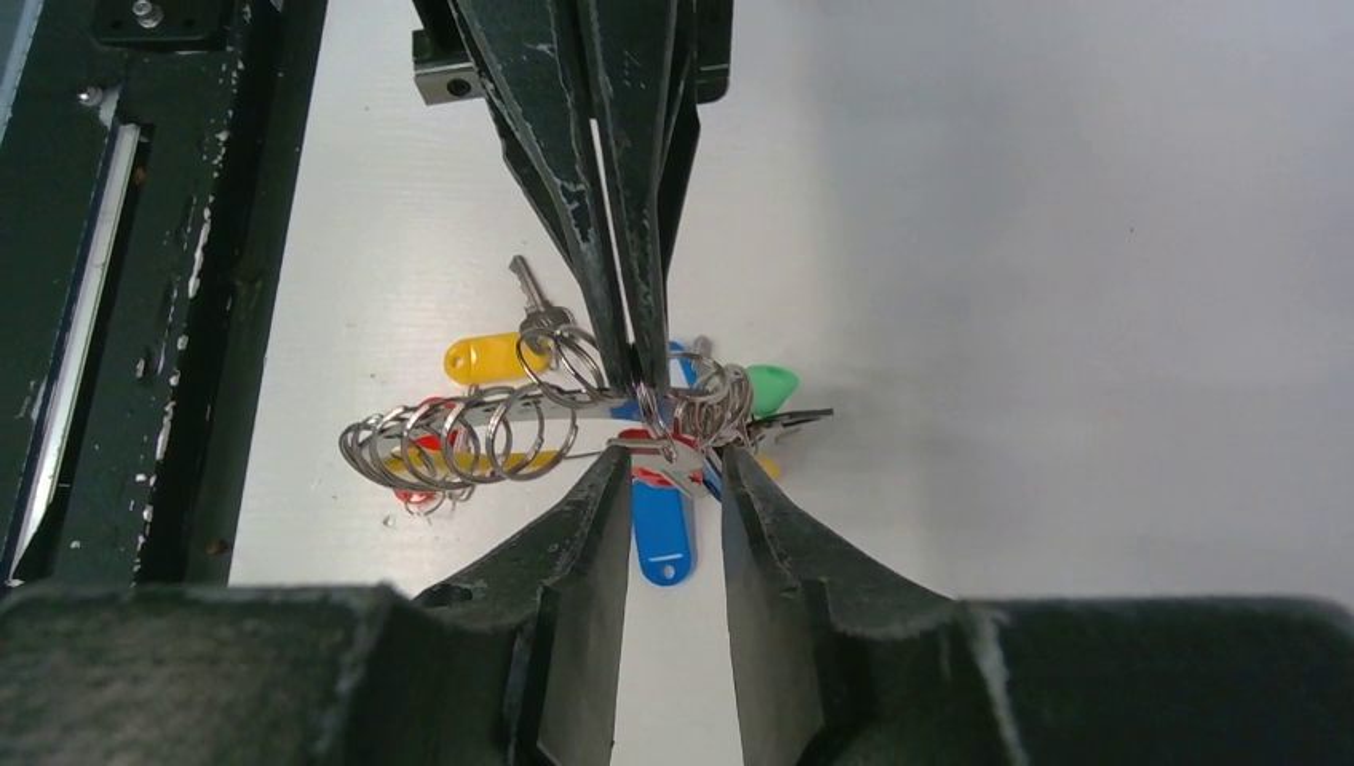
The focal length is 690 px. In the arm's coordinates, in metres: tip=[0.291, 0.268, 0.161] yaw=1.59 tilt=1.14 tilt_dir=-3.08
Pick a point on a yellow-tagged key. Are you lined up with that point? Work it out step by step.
Yellow-tagged key: pixel (481, 363)
Spot straight below the gripper: (704, 511)
Error right in the picture ≈ -0.102 m
Error up in the picture ≈ 0.067 m
Picture right, in the arm's axes = (cos(yaw), sin(yaw)) = (cos(1.59), sin(1.59)) = (-0.019, 1.000)
Picture up, in the arm's axes = (-sin(yaw), cos(yaw)) = (-1.000, -0.019)
Move = error right × picture right + error up × picture up = -0.102 × (-0.019, 1.000) + 0.067 × (-1.000, -0.019) = (-0.065, -0.103) m
New position = tip + move = (0.291, 0.268) + (-0.065, -0.103) = (0.226, 0.165) m
Distance to move = √((-0.065)² + (-0.103)²) = 0.122 m
Lined up (within 0.02 m)? 0.122 ≥ 0.02, so no
